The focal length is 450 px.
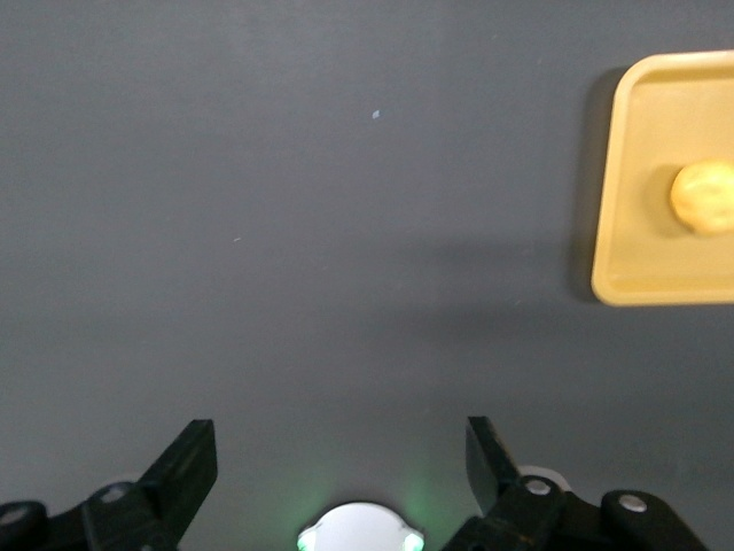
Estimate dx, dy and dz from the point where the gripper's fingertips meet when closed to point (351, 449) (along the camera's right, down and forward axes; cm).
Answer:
(-1.6, 17.5, 45.9)

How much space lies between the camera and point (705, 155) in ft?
1.559

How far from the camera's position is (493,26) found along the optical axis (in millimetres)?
447

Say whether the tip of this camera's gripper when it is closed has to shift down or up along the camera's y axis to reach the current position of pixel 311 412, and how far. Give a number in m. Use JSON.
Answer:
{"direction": "down", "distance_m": 0.118}

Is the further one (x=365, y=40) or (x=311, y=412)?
(x=311, y=412)

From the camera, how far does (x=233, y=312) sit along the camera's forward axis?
56.2 centimetres

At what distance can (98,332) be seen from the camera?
578 mm

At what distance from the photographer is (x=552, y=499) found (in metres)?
0.101

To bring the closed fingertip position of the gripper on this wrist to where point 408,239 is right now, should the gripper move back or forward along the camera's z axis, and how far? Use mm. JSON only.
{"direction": "forward", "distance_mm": 358}

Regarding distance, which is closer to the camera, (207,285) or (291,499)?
(207,285)

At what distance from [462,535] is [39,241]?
2.064 feet

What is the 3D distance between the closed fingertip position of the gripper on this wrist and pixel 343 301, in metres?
0.389

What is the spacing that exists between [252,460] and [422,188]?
0.448 meters

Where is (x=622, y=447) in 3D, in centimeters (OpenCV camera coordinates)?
(34.5, 22.9, 60.5)

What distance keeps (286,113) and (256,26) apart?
88 mm

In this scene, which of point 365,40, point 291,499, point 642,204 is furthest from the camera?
point 291,499

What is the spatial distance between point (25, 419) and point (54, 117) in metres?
0.426

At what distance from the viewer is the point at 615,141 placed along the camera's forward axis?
453mm

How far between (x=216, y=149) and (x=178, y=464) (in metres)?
0.440

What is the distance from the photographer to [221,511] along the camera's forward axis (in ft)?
2.194

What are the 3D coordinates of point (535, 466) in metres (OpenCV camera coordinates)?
(0.231, 0.262, 0.621)

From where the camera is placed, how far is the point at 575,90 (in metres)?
0.463

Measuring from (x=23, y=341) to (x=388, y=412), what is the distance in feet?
1.625

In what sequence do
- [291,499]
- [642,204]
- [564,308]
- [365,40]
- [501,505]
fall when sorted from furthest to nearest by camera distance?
1. [291,499]
2. [564,308]
3. [642,204]
4. [365,40]
5. [501,505]

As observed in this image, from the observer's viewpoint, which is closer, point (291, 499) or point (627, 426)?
point (627, 426)

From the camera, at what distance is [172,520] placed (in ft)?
0.393

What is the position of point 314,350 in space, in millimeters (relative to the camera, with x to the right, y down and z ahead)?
(-72, 91, 574)
